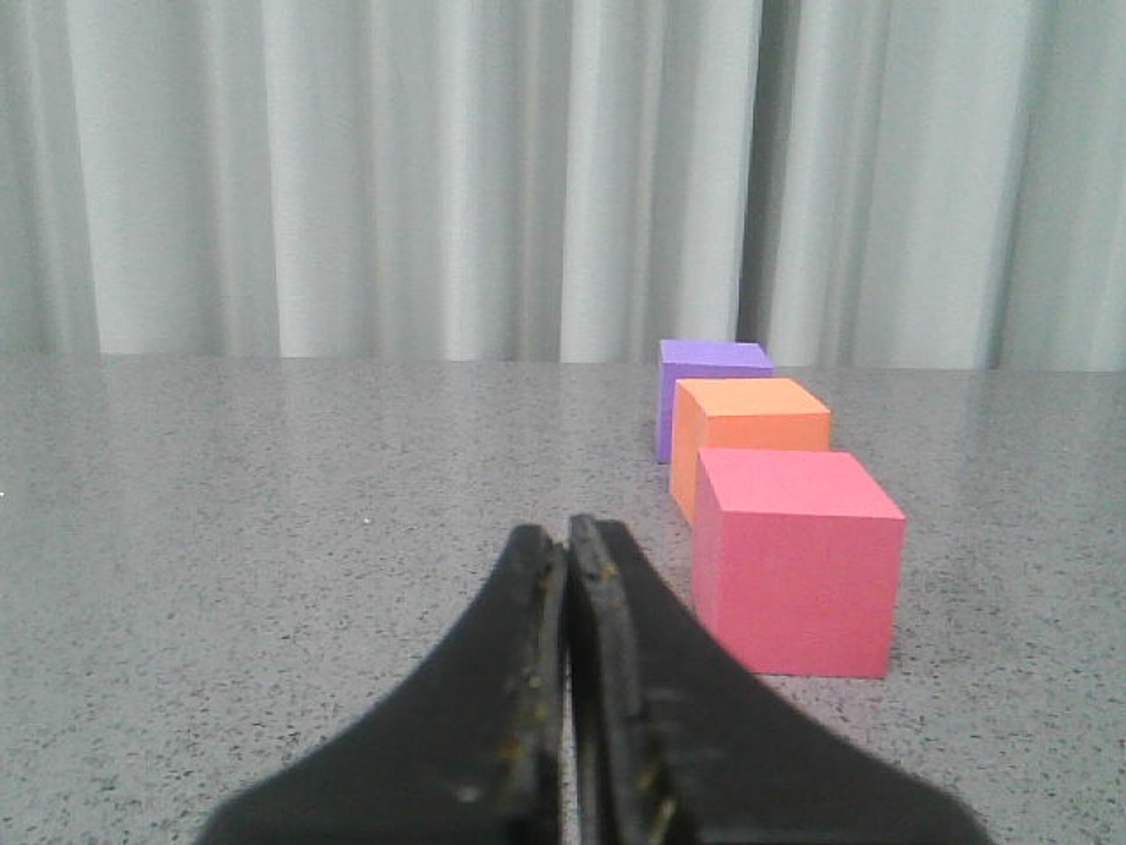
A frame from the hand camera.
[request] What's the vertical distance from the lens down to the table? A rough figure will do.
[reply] 0.17 m
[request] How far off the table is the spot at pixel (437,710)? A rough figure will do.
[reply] 0.13 m
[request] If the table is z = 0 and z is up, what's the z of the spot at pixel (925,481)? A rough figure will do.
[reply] 0.00 m
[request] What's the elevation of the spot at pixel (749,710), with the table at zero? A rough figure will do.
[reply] 0.13 m
